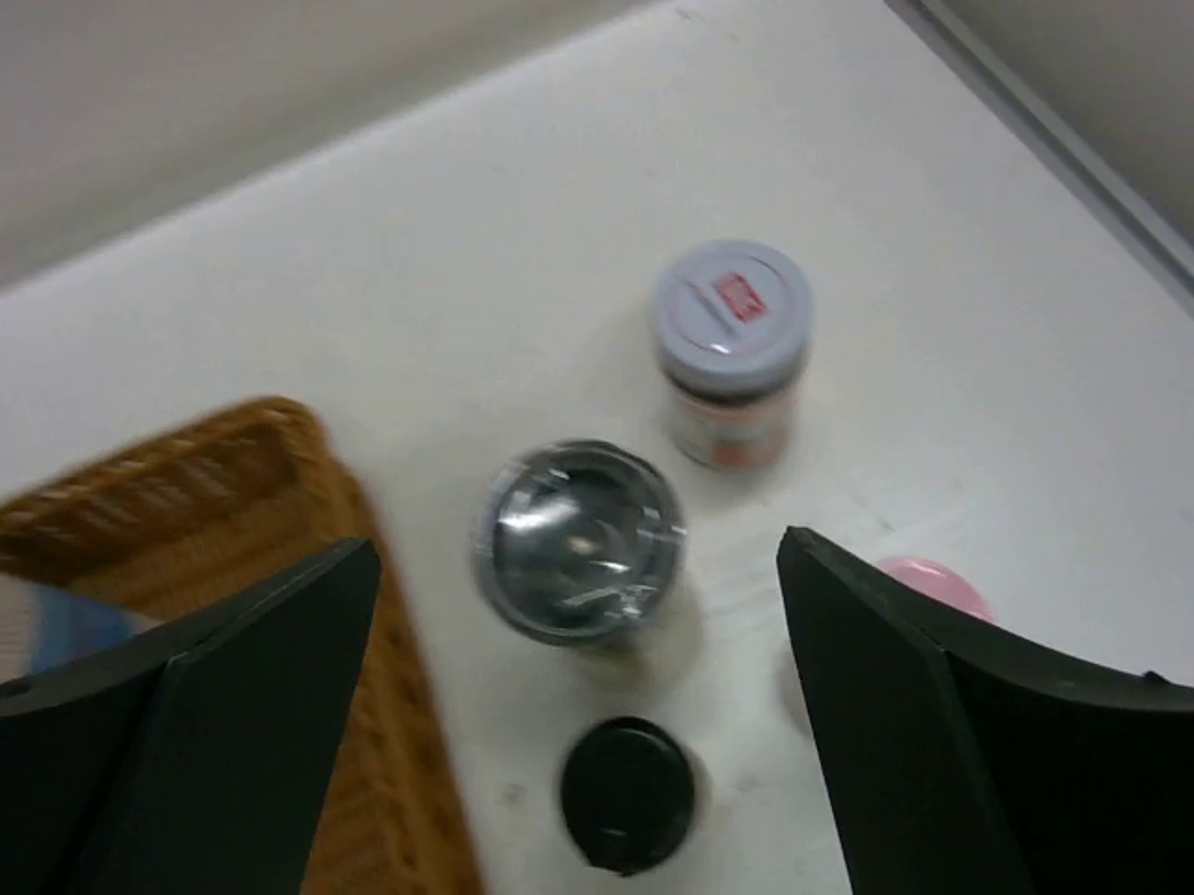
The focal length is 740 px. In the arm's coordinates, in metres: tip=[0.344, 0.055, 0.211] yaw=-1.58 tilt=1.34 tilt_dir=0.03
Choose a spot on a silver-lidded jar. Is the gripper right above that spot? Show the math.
Silver-lidded jar: pixel (575, 532)
Spot straight below the gripper: (626, 617)
Error right in the picture ~ -0.013 m
Error up in the picture ~ 0.026 m
Picture right, in the arm's axes = (cos(yaw), sin(yaw)) = (cos(-1.58), sin(-1.58)) = (-0.009, -1.000)
Picture up, in the arm's axes = (-sin(yaw), cos(yaw)) = (1.000, -0.009)
Move = error right * picture right + error up * picture up = -0.013 * (-0.009, -1.000) + 0.026 * (1.000, -0.009) = (0.026, 0.013) m
Target = tip + move = (0.344, 0.055) + (0.026, 0.013) = (0.370, 0.068) m
Distance to move = sqrt(0.026**2 + 0.013**2) = 0.029 m
Lined up (within 0.02 m)? 0.029 >= 0.02, so no
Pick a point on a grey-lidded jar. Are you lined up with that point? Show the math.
Grey-lidded jar: pixel (732, 345)
Spot straight below the gripper: (626, 617)
Error right in the picture ~ 0.037 m
Error up in the picture ~ 0.108 m
Picture right, in the arm's axes = (cos(yaw), sin(yaw)) = (cos(-1.58), sin(-1.58)) = (-0.009, -1.000)
Picture up, in the arm's axes = (-sin(yaw), cos(yaw)) = (1.000, -0.009)
Move = error right * picture right + error up * picture up = 0.037 * (-0.009, -1.000) + 0.108 * (1.000, -0.009) = (0.108, -0.038) m
Target = tip + move = (0.344, 0.055) + (0.108, -0.038) = (0.452, 0.017) m
Distance to move = sqrt(0.108**2 + (-0.038)**2) = 0.114 m
Lined up (within 0.02 m)? 0.114 >= 0.02, so no
